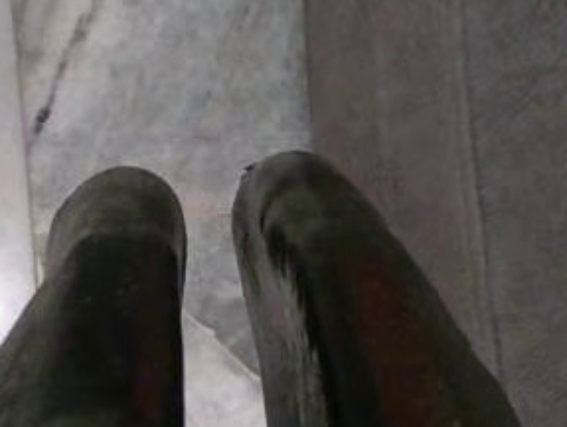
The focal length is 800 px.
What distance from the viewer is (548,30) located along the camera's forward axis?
0.273 m

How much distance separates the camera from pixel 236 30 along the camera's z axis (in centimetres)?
66.2

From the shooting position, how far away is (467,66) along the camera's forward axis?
293 mm

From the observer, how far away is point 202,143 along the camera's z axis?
649mm

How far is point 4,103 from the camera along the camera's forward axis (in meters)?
0.617

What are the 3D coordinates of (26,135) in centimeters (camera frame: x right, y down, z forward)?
(-20.3, -6.2, 61.9)

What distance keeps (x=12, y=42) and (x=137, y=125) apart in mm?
117

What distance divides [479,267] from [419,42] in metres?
0.086

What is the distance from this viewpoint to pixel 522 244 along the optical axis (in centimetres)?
28.3

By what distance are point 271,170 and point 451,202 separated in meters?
0.210

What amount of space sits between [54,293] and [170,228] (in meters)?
0.020

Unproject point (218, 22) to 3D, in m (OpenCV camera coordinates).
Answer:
(-0.055, -0.153, 0.660)

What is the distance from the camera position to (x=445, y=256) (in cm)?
30.3

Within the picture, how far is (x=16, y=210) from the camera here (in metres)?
0.615

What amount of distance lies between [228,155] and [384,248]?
1.900 ft

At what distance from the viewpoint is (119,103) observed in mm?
636

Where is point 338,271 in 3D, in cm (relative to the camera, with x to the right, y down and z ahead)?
(0.5, 0.5, 7.4)

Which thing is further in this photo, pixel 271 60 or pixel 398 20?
pixel 271 60

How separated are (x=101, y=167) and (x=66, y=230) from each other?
559 millimetres
